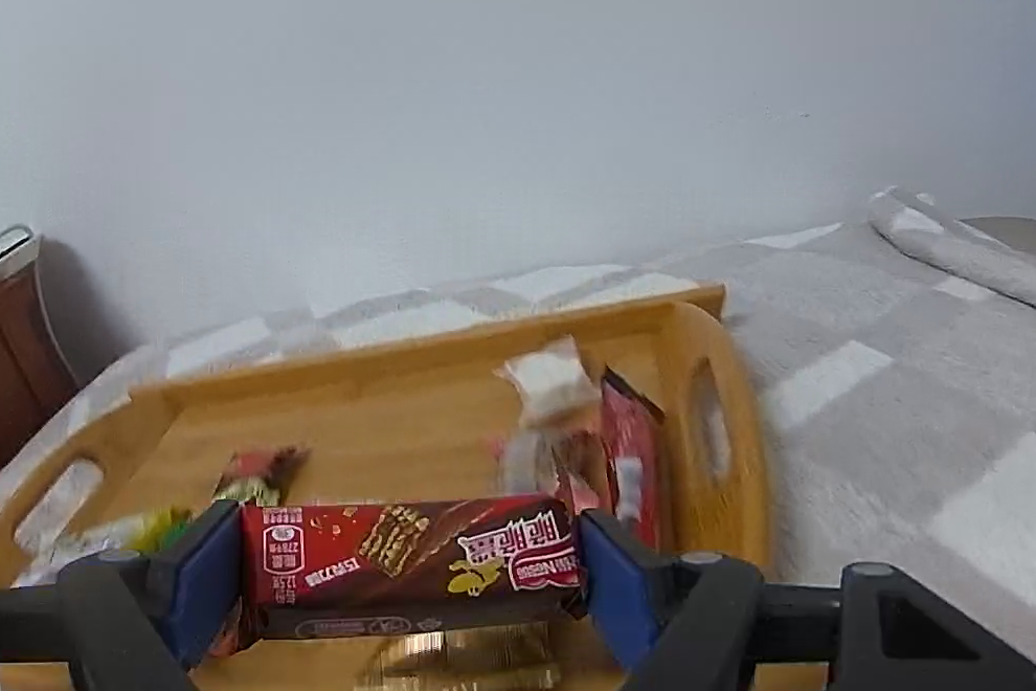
In this picture, how far from the camera is the red wafer bar located at (411,564)? No need to be exact.
Answer: About 132 millimetres
Length of the red wafer bar located at (411,564) (longest side)? No need to be exact.
Answer: About 60 millimetres
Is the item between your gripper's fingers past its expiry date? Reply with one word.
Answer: Unknown
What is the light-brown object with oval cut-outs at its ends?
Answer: It is a wooden tray with handles.
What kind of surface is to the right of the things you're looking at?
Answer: A grey and white checked cloth
